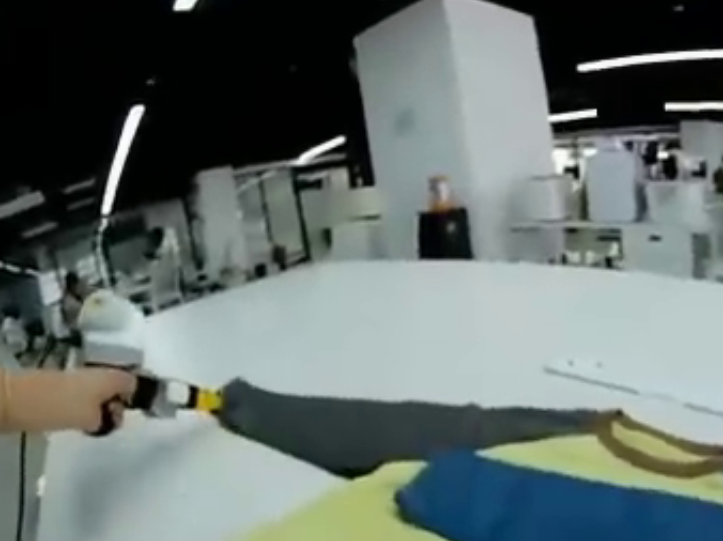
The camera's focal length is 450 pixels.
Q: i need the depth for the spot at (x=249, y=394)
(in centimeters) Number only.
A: 56.8
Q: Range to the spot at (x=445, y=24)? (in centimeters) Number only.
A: 282.5
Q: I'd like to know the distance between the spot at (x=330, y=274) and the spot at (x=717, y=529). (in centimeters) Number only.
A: 137.7
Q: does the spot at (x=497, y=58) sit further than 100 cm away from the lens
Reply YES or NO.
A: YES
